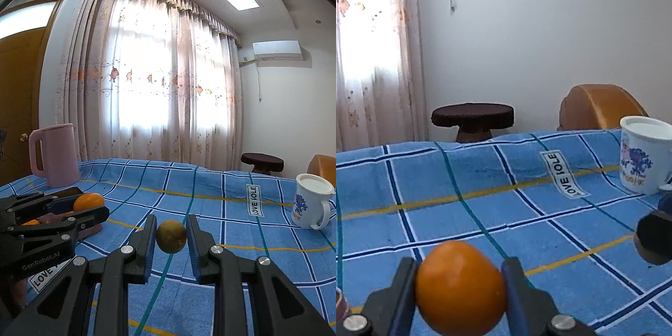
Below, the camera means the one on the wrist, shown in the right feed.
The image puts the point at (498,6) at a depth of 89.2 inches.
For the point at (388,122) versus the orange @ (461,289), the deeper object is the point at (388,122).
Checking the point at (497,17) against the point at (479,324), the one with less depth is the point at (479,324).
Measured from the camera, the point at (490,40) is 93.3 inches away.
The scene depth at the point at (363,297) is 8.2 inches.
From the viewpoint of this photo, the point at (600,248) is 11.2 inches away.
